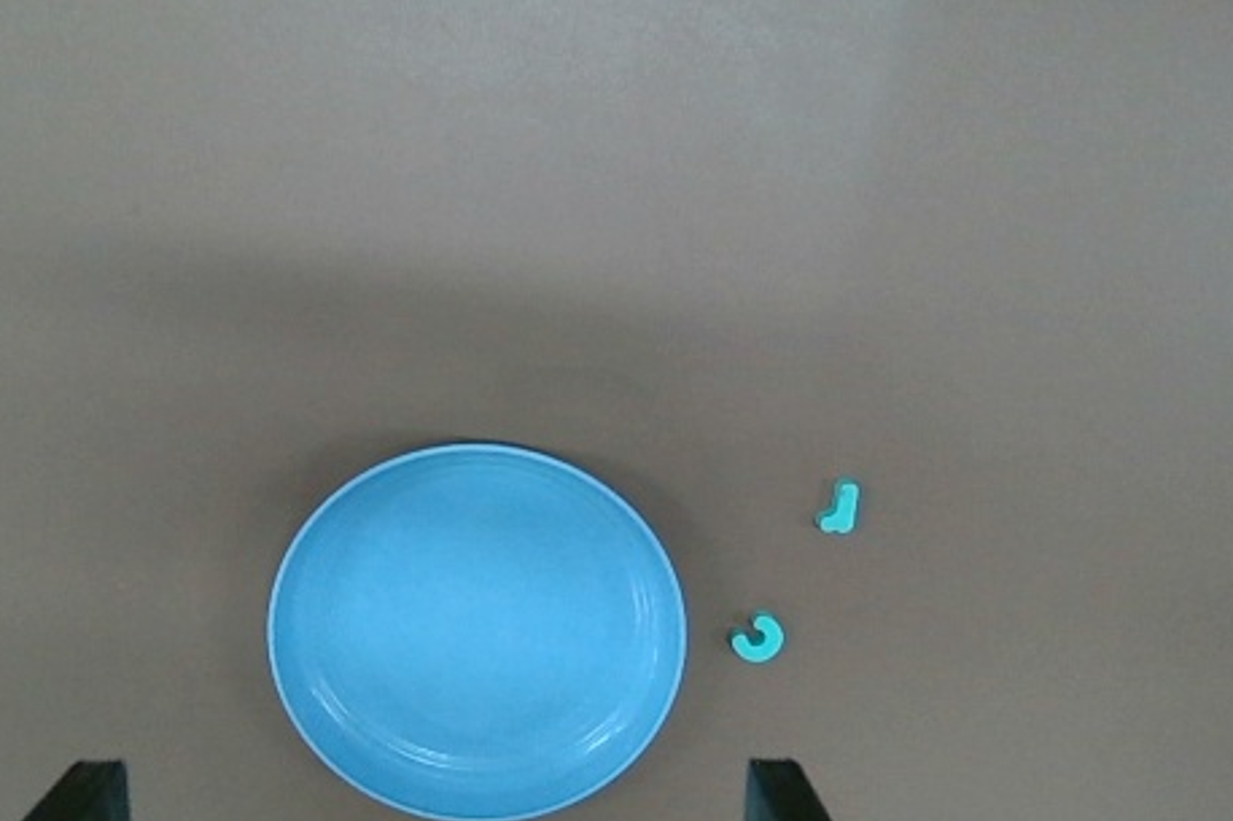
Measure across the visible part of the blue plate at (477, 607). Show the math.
Physical span ≈ 19.7 cm
Edge pixels: (270, 633), (685, 633)
Apparent span = 685 − 270 = 415 px
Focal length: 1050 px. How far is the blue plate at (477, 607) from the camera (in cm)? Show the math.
Distance from the camera = focal length × physical span / apparent span = 1050 × 19.7 / 415 = 49.8 cm
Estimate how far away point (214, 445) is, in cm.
49.6
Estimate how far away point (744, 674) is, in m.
0.52
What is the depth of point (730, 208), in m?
0.47
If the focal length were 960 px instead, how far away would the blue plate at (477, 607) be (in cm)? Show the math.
Distance from the camera = focal length × physical span / apparent span = 960 × 19.7 / 415 = 45.6 cm
